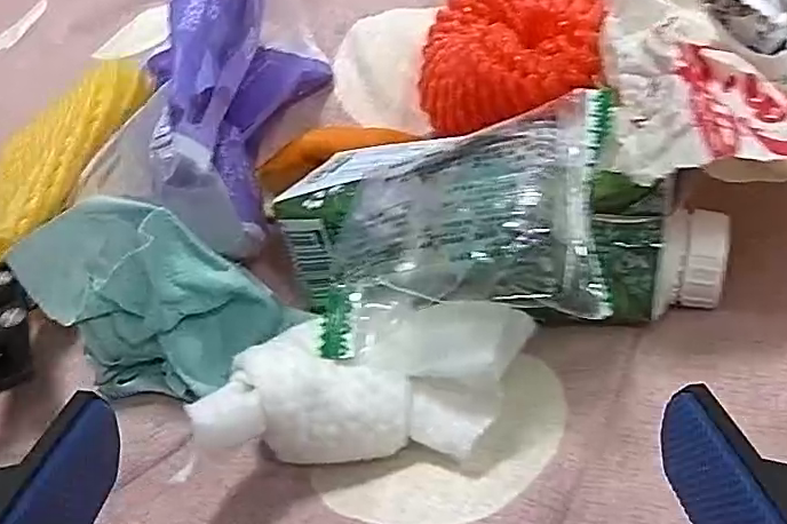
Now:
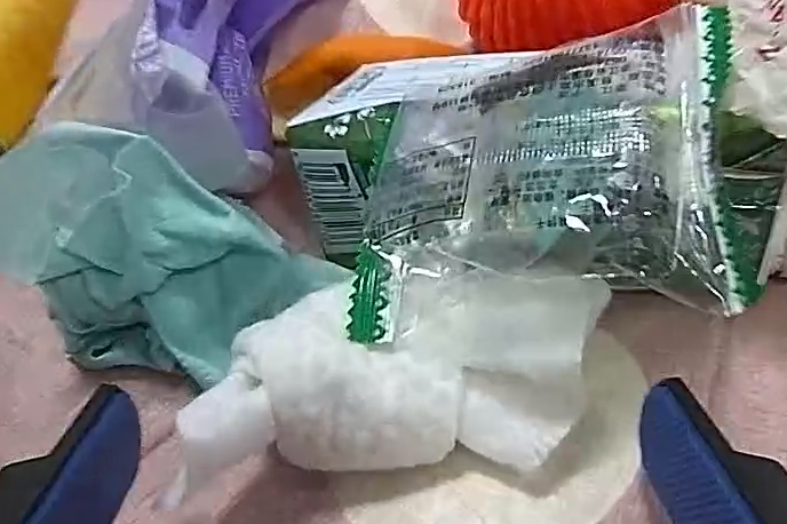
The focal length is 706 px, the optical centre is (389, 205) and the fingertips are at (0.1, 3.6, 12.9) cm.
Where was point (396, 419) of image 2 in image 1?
[357, 416]
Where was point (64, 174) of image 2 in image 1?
[97, 237]
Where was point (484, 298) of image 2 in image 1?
[426, 322]
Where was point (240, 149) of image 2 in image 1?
[238, 222]
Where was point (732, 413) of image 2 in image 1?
[633, 410]
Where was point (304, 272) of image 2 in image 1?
[290, 318]
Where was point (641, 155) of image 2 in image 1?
[534, 206]
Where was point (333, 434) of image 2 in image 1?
[309, 427]
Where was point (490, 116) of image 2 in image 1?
[426, 184]
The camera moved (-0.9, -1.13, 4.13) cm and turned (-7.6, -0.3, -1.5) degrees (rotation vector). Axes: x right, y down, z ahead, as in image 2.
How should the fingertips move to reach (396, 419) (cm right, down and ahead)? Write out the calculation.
Same point in image 1: (357, 416)
Lens distortion: small
Corrected for the turn = (357, 416) rotated by (7.6, 0.3, 1.5) degrees = (357, 316)
Disparity in y = 316 − 419 = -103 px
Pixels from centre = 316 − 205 = 111 px
Depth = (focal length × move down − pixels from centre × move ahead) ÷ disparity = (706 × (-1.13) − 111 × 4.13) ÷ (-103) = (-797.78 − 458.43) ÷ (-103) = -1256.21 ÷ (-103) = 12.2 cm
Right of the camera = (x − centre x) × depth ÷ focal length = (396 − 389) × 12.2 ÷ 706 = 0.1 cm
Down from the camera = (y − centre y) × depth ÷ focal length = (419 − 205) × 12.2 ÷ 706 = 3.7 cm
From the fingertips = (right, down, depth) − fingertips = (0.1, 3.7, 12.2) − (0.1, 3.6, 12.9) = (0.0, 0.1, -0.7) cm
Between the fingers? yes
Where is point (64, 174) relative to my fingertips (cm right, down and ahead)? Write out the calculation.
Same point in image 1: (97, 237)
Lens distortion: too large to triangulate
Estimated depth ≈ 14.0 cm
Right of the camera ≈ -7.0 cm
Down from the camera ≈ -0.7 cm
From the fingertips = (right, down, depth) − fingertips = (-7.0, -0.7, 14.0) − (0.1, 3.6, 12.9) = (-7.1, -4.3, 1.1) cm
Between the fingers? no
